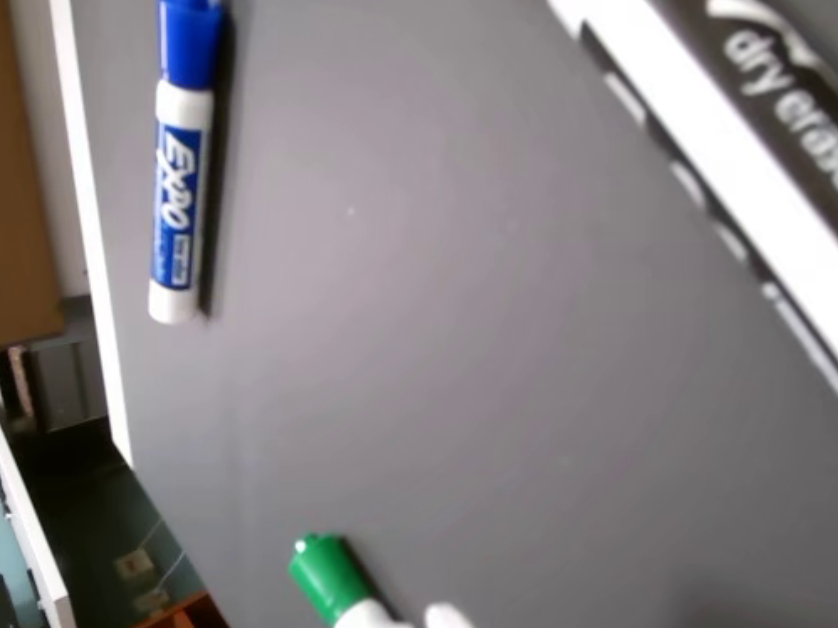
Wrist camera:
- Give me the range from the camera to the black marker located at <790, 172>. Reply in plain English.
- The depth is 6.1 cm.
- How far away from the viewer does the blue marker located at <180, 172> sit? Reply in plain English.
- Its depth is about 19.5 cm.
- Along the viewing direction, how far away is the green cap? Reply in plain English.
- 18.1 cm.
